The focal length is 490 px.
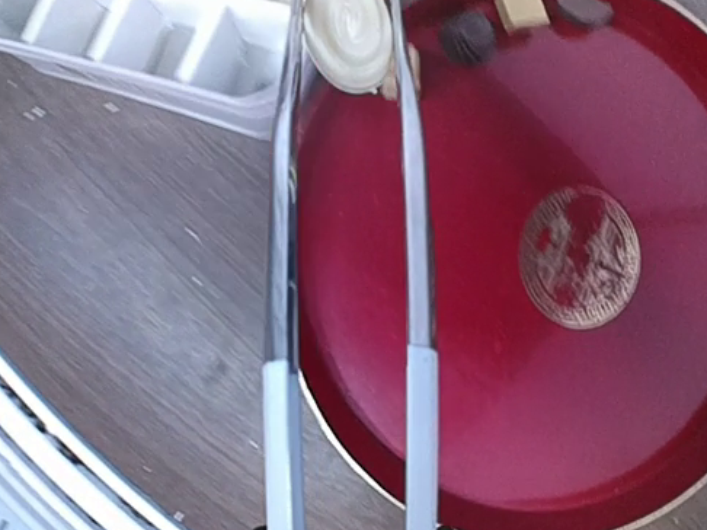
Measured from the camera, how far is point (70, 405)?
242 mm

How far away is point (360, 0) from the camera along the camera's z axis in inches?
4.39

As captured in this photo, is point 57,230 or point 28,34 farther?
point 57,230

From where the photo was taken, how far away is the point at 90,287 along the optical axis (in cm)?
24.0

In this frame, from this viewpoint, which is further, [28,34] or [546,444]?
[546,444]

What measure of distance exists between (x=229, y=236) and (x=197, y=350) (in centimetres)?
6.0

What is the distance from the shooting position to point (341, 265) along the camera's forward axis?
0.763 feet

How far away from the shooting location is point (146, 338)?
0.240 metres

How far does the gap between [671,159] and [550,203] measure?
0.082 metres

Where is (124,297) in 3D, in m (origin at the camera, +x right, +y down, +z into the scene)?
(-0.120, 0.016, 0.240)

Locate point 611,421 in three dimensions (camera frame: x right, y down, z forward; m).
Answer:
(0.142, 0.084, 0.236)

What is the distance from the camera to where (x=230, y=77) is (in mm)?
223

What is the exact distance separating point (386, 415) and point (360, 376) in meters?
0.024

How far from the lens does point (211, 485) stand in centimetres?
24.3

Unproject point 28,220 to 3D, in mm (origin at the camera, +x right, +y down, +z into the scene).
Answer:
(-185, -27, 238)

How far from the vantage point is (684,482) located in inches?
8.60

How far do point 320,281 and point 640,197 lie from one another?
17.4 cm

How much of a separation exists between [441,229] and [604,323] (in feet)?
0.330

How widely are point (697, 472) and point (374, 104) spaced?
27.0 centimetres

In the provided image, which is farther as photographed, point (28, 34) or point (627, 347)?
point (627, 347)

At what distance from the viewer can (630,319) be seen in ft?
0.766
